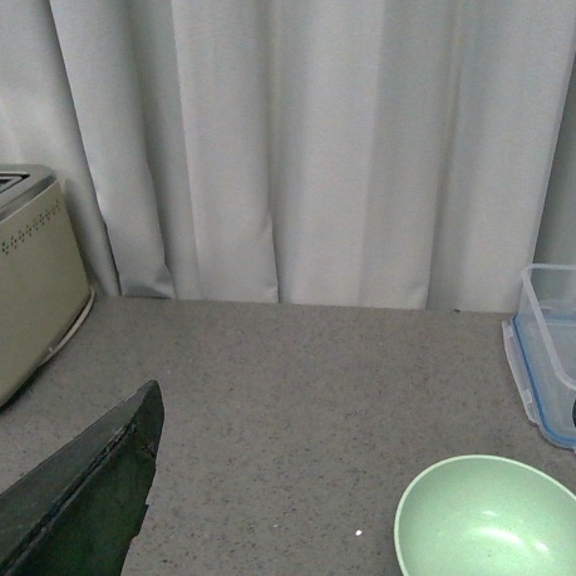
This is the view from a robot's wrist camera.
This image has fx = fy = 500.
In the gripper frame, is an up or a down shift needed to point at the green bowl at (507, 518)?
Shift down.
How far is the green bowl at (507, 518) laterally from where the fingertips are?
Probably 13.1 cm to the right.
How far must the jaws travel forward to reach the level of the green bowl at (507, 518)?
Approx. 15.4 cm.
